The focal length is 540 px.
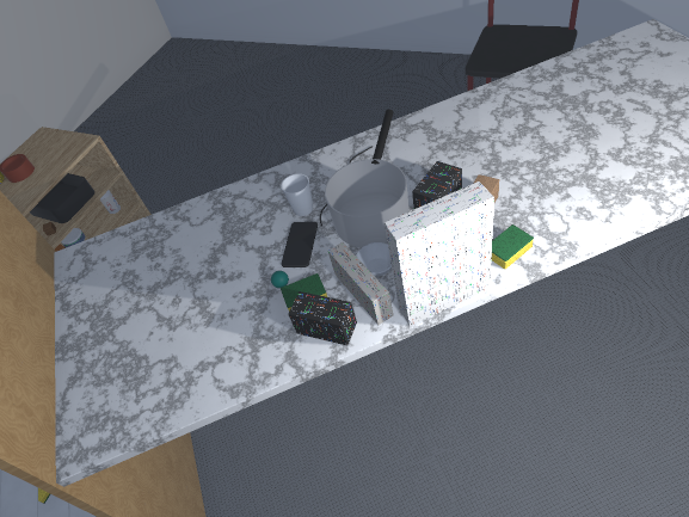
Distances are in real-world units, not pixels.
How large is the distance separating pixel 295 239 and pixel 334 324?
345 millimetres

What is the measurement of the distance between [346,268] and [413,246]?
0.237 meters

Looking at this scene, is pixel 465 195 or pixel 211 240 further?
pixel 211 240

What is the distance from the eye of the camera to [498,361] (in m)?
2.034

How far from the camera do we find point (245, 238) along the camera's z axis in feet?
4.649

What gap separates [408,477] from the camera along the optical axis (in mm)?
1826

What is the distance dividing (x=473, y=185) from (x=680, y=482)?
134.3 centimetres

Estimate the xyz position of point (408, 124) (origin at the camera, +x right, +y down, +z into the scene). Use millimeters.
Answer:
(192, -398, 1596)

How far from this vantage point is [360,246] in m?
1.322

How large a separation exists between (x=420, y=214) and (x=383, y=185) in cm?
44.8

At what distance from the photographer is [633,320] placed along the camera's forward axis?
6.699 ft

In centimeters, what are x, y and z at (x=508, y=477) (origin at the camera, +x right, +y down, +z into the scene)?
(54.0, 72.1, 177.1)

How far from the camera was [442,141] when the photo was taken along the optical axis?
4.993ft

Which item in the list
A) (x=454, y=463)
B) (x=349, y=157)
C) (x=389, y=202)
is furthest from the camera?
(x=454, y=463)

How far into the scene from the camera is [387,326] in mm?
1168

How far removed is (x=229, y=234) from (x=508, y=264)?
717mm

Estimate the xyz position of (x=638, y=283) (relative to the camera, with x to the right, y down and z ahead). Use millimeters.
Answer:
(1169, 99, 2138)

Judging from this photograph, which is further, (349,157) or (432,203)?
(349,157)

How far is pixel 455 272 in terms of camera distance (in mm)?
1086

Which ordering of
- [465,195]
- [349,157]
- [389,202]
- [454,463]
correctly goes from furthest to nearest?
1. [454,463]
2. [349,157]
3. [389,202]
4. [465,195]

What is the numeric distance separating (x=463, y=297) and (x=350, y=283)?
24.9 centimetres

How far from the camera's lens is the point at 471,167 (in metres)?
1.434
